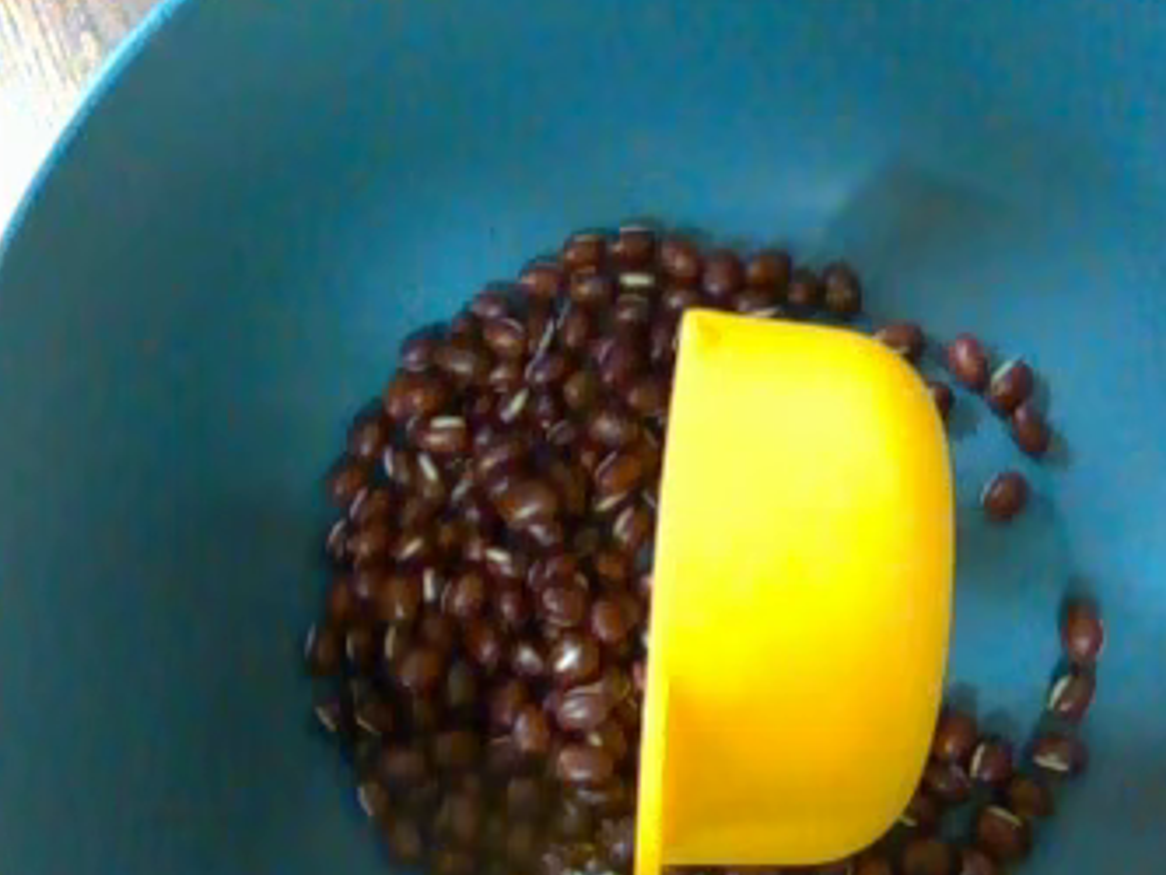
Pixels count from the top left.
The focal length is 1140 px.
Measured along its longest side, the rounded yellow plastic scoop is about 5 cm.
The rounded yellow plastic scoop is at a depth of 11 cm.
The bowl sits 14 cm from the camera.
